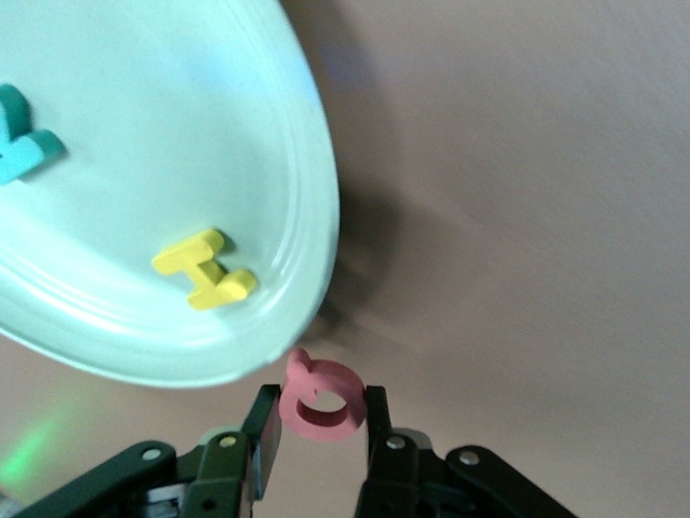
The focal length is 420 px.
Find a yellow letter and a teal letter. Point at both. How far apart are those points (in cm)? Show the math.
Yellow letter: pixel (206, 270), depth ≈ 16.2 cm
Teal letter: pixel (22, 150), depth ≈ 14.6 cm
Offset in the image plane ≈ 7.3 cm
Depth offset = 16.2 - 14.6 = 1.6 cm
Straight-line distance = √(offset in the image plane² + depth offset²) = √(7.3² + 1.6²) = 7.5 cm
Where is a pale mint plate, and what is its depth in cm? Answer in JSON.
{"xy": [319, 216], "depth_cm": 14.3}
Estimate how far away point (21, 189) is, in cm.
16.2
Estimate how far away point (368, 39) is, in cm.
11.1
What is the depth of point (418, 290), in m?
0.158
